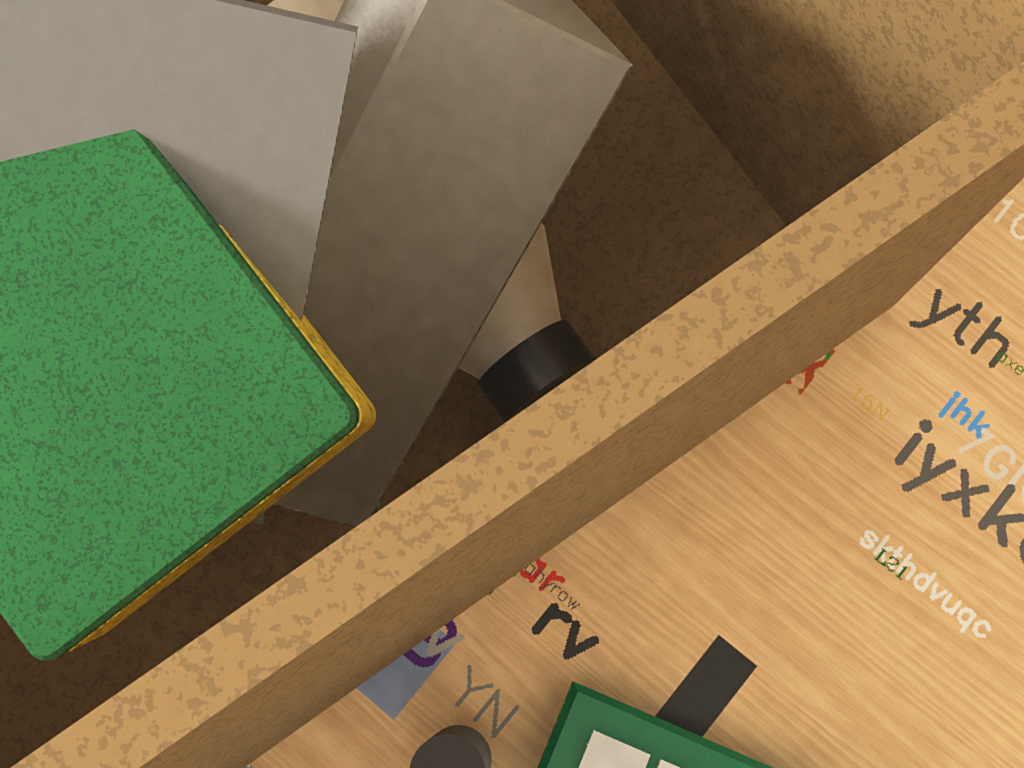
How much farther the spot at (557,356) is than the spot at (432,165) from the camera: 6.8 cm.
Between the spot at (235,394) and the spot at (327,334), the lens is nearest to the spot at (235,394).
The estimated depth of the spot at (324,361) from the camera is 25.3 cm.
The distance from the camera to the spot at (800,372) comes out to 40.5 cm.
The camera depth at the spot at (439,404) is 40.1 cm.
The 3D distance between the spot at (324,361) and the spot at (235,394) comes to 1.7 cm.
